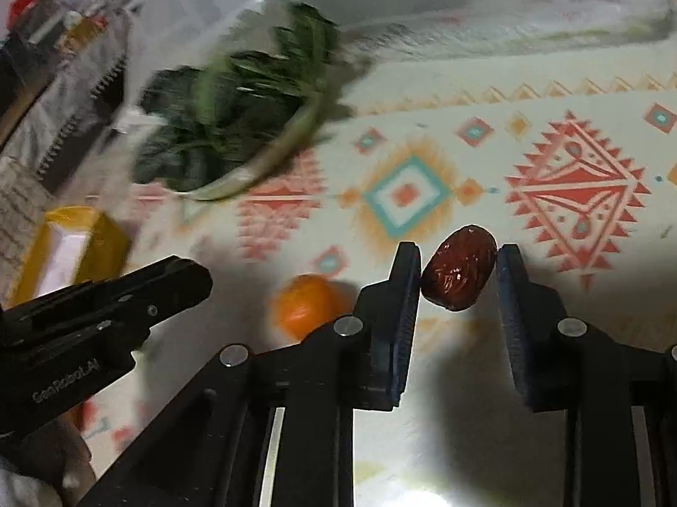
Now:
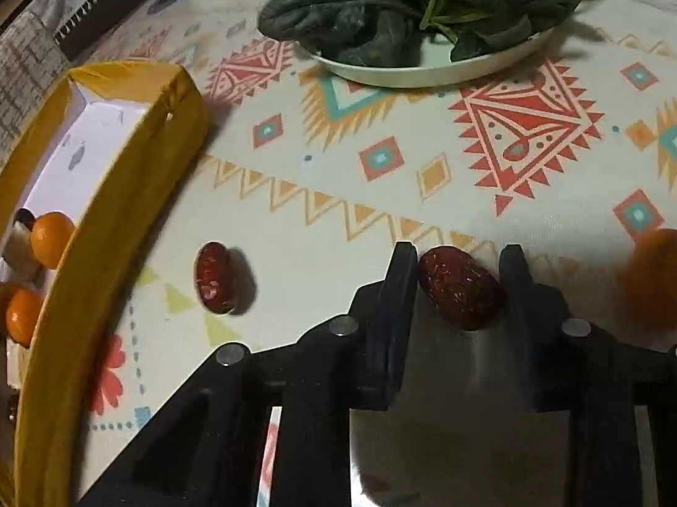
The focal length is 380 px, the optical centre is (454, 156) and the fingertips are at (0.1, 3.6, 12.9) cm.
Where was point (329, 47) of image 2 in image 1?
[172, 181]
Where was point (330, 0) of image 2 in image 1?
[161, 153]
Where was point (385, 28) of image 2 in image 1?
[195, 162]
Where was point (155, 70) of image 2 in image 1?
[90, 212]
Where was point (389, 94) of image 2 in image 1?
[211, 203]
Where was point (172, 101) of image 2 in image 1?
[99, 233]
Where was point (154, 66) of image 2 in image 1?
[91, 209]
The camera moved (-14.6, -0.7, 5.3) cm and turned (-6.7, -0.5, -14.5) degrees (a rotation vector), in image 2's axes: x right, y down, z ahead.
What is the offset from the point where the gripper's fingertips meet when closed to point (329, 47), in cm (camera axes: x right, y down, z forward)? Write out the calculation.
Match in image 1: (172, 181)
Lens distortion: too large to triangulate
Depth by eye ≈ 18.1 cm
Right of the camera ≈ -6.4 cm
Down from the camera ≈ -5.6 cm
Offset = (right, down, depth) − fingertips = (-6.4, -5.6, 18.1) − (0.1, 3.6, 12.9) = (-6.5, -9.2, 5.2) cm
Would closing now pinch that exact spot? no
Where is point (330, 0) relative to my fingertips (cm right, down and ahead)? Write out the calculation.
Match in image 1: (161, 153)
Lens distortion: too large to triangulate
Depth by eye ≈ 16.6 cm
Right of the camera ≈ -6.0 cm
Down from the camera ≈ -7.6 cm
Offset = (right, down, depth) − fingertips = (-6.0, -7.6, 16.6) − (0.1, 3.6, 12.9) = (-6.1, -11.2, 3.7) cm
Would closing now pinch that exact spot? no
